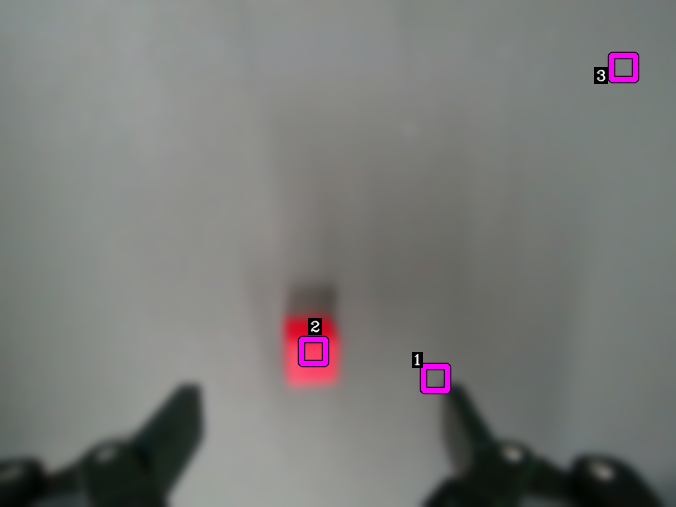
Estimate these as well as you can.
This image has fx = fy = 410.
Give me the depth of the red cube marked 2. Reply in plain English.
Around 28.7 cm.
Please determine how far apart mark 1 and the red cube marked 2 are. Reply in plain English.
They're about 13.3 cm apart.
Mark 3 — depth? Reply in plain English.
The camera is 30.3 cm from mark 3.
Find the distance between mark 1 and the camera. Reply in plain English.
36.0 cm, roughly.
